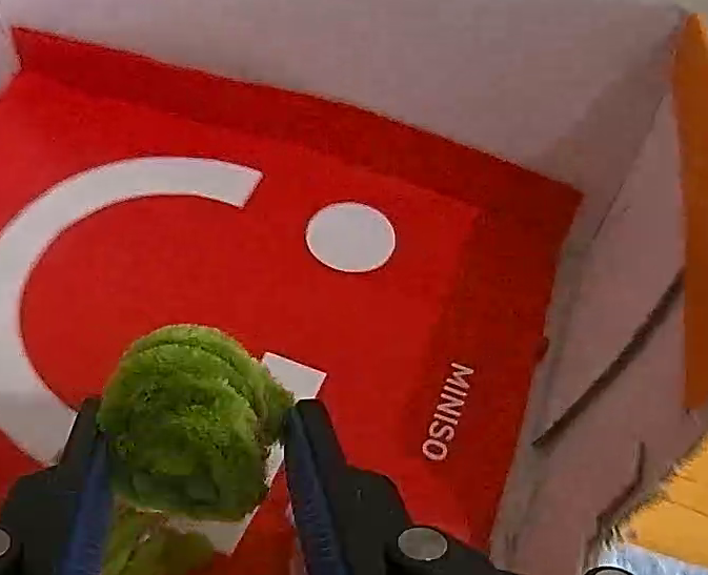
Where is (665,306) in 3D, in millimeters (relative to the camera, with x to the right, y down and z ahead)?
(73, 5, 139)

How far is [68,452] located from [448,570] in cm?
5.9

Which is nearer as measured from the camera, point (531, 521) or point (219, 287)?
point (531, 521)

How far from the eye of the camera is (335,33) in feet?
0.705

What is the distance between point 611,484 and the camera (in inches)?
5.23

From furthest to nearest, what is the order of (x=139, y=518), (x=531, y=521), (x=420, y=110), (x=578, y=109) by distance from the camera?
1. (x=420, y=110)
2. (x=578, y=109)
3. (x=531, y=521)
4. (x=139, y=518)

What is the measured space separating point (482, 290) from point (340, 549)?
15.3 cm

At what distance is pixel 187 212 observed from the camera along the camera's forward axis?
0.762ft

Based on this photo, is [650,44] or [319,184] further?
[319,184]

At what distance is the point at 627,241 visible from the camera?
0.600ft

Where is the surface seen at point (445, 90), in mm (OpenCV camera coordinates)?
(34, -67, 217)

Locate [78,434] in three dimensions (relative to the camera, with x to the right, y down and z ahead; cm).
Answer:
(-4.4, 2.5, 9.7)

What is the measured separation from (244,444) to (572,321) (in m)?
0.140

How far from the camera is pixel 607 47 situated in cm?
18.2

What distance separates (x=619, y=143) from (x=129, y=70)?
0.193 metres

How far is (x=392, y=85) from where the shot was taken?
22.3 centimetres

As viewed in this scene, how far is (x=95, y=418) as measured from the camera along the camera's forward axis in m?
0.102

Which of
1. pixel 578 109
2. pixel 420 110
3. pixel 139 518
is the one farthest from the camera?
pixel 420 110

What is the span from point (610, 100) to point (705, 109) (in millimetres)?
58

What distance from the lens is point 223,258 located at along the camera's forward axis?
222 mm

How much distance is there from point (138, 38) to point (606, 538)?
0.781ft

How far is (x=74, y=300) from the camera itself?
7.96 inches
